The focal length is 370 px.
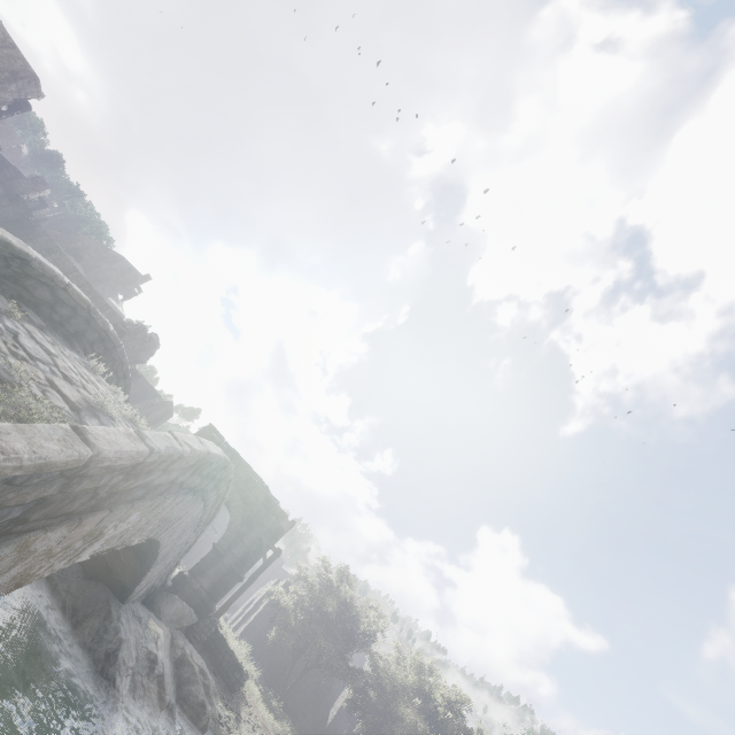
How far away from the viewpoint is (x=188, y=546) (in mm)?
10164

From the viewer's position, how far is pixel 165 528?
6293mm

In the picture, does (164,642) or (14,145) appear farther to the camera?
(14,145)

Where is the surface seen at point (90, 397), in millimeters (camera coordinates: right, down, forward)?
(-3714, 408, 4922)

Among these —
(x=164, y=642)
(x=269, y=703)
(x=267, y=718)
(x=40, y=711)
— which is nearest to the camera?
(x=40, y=711)

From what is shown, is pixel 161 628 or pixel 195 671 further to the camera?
pixel 195 671

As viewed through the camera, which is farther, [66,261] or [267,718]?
[66,261]

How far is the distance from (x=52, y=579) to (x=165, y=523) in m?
5.26

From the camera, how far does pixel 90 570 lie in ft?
30.2

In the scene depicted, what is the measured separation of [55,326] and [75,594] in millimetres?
6478

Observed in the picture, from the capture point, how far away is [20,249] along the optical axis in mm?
4977

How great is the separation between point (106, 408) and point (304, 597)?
28.8m

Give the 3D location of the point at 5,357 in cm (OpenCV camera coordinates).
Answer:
(-395, -11, 401)

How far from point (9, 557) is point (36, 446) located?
1.36 metres

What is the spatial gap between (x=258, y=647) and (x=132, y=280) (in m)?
65.1

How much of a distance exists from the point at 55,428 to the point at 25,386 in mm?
1769

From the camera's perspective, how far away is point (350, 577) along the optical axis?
91.6ft

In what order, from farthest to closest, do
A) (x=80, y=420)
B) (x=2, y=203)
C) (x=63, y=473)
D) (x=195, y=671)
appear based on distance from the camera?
(x=2, y=203), (x=195, y=671), (x=80, y=420), (x=63, y=473)

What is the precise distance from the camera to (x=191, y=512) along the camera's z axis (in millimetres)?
6820

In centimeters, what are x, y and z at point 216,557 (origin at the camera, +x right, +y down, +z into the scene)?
(-751, 945, 1828)

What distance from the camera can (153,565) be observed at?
816cm

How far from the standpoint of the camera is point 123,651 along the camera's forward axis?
26.8 feet

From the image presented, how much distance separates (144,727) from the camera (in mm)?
8914
